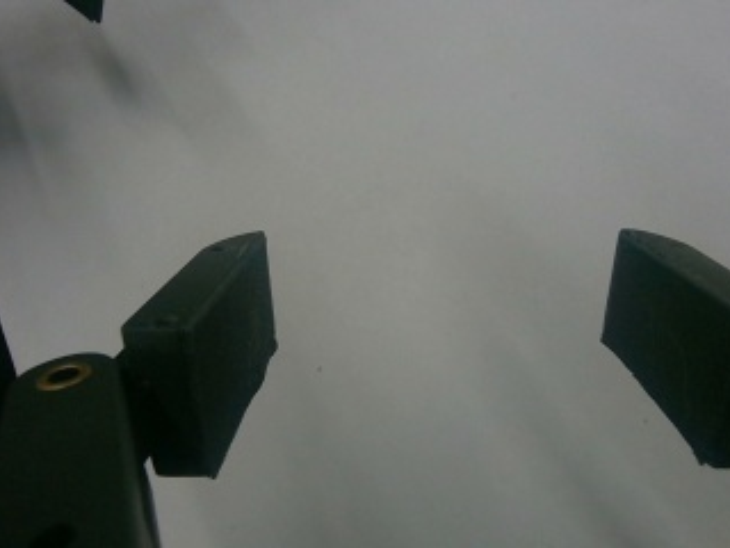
From the lens, the spot at column 395, row 129 is about 8.6 inches away.
The segment joining the spot at column 395, row 129 and the spot at column 580, row 197 has a length of 3.4 inches.
The spot at column 85, row 42 lies at roughly 12.5 inches from the camera.
In this image, the depth of the spot at column 249, row 437 is roughly 7.3 inches.
From the viewpoint of this photo, the spot at column 580, row 197 is 7.1 inches away.
The z-distance from the camera to the spot at column 334, row 304 is 7.7 inches.
From the spot at column 249, row 437 to the spot at column 85, row 42 it is 10.8 inches.
